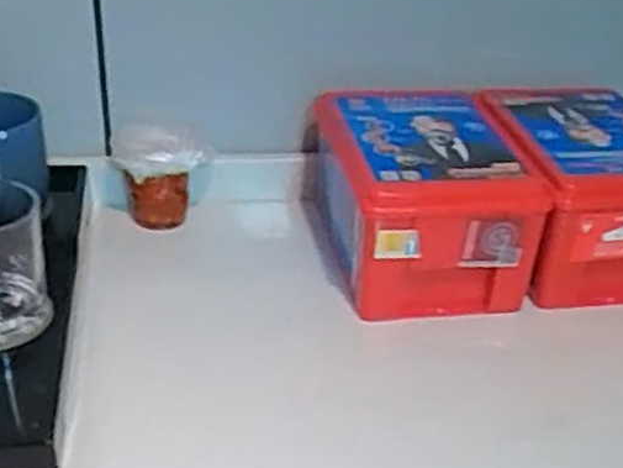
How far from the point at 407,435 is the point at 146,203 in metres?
0.31

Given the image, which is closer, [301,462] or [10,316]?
[301,462]

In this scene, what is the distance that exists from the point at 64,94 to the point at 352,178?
1.135 ft

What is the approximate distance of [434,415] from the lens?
0.54 metres

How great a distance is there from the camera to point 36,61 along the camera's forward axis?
0.83 metres

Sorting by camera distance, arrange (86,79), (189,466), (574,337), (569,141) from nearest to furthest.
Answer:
(189,466) < (574,337) < (569,141) < (86,79)

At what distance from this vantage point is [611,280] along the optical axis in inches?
27.10

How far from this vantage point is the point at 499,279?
0.65 meters

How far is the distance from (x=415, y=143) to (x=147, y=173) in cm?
21.6

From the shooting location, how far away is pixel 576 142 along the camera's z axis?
72.8 centimetres

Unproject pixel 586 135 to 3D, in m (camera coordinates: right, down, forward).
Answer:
(0.236, -0.084, 0.747)

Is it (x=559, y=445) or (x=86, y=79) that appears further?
(x=86, y=79)

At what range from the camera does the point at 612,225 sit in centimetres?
65.7

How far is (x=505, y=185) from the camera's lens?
626 mm

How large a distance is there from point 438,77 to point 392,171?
30.5 cm

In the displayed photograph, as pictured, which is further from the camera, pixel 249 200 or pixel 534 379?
pixel 249 200

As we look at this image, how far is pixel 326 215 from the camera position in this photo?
77.6 cm

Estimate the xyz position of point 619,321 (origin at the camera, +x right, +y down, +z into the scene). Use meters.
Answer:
(0.243, 0.069, 0.677)

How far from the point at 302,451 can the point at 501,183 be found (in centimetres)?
24.2

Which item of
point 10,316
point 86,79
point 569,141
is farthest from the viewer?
point 86,79

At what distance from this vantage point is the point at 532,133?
2.416ft

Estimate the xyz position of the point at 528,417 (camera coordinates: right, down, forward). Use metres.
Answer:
(0.138, 0.117, 0.544)

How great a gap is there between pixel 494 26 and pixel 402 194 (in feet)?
1.00
